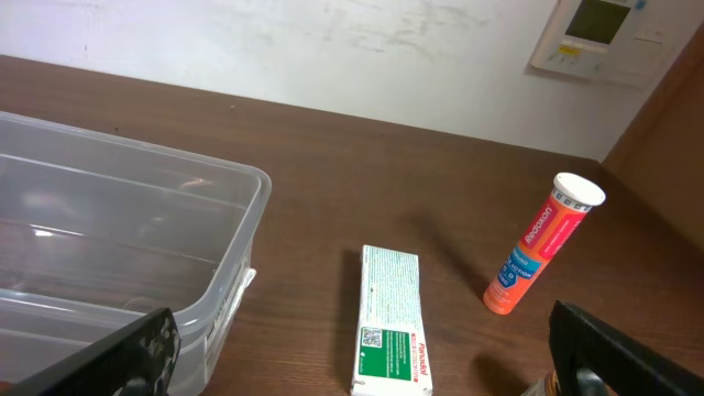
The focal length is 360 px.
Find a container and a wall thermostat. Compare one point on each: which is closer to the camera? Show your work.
Container: at (130, 215), depth ~ 27.4 cm
Wall thermostat: at (605, 43), depth ~ 56.2 cm
Depths: 27.4 < 56.2
Answer: container
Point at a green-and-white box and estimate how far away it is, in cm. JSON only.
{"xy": [392, 366], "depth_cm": 22.9}
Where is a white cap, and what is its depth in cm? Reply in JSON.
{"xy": [573, 185], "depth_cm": 25.1}
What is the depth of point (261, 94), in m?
0.583
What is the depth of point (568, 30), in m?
0.546
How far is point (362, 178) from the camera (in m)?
0.460
